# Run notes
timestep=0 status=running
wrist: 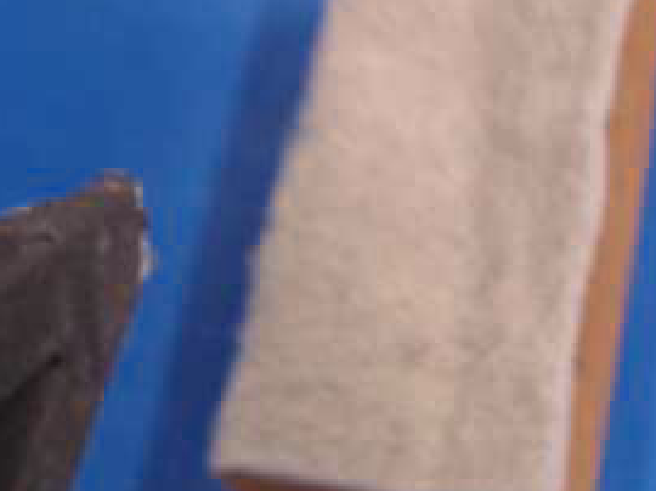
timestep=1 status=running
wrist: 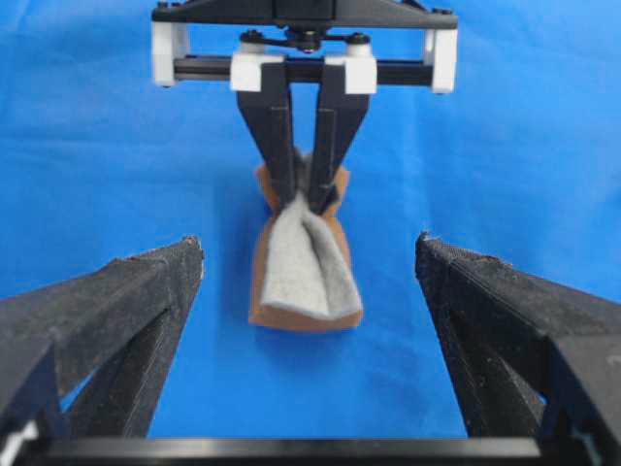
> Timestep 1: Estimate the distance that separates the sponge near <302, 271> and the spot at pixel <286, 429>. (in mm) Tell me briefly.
Approximately 81 millimeters.
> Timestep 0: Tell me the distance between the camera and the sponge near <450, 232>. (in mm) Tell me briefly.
Roughly 240 millimeters.
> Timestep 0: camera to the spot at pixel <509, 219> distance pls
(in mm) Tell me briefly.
It's 238 millimeters away.
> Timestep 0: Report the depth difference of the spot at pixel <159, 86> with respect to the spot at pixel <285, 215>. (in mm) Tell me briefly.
47 millimeters farther.
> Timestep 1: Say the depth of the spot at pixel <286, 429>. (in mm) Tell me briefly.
That's 308 millimeters.
